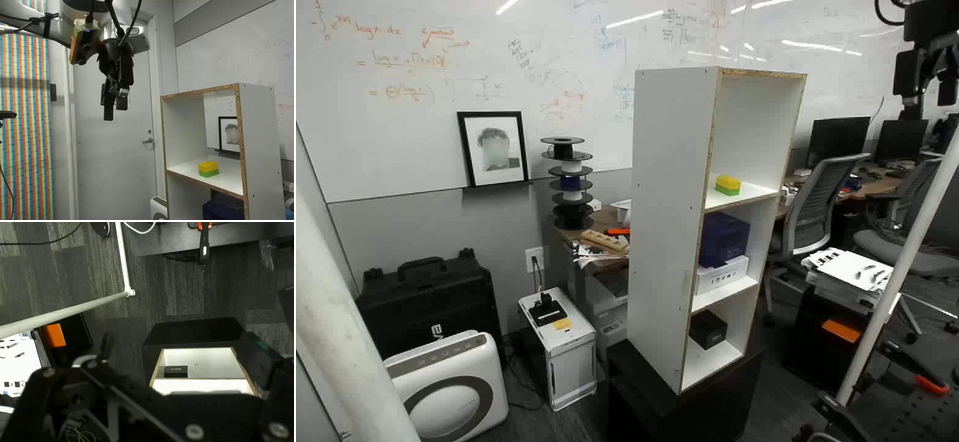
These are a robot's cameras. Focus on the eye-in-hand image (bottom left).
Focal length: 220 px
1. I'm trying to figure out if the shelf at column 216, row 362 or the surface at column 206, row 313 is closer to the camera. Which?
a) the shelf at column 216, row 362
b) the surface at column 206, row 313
a)
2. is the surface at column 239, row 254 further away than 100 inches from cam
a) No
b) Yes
a)
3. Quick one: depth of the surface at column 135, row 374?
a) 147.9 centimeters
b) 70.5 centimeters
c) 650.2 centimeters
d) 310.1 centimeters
a)
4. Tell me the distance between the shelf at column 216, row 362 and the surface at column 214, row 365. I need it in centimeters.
1.4 centimeters
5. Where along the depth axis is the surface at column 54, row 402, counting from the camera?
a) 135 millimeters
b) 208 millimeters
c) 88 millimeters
c)
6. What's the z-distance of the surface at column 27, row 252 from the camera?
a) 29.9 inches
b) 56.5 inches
b)
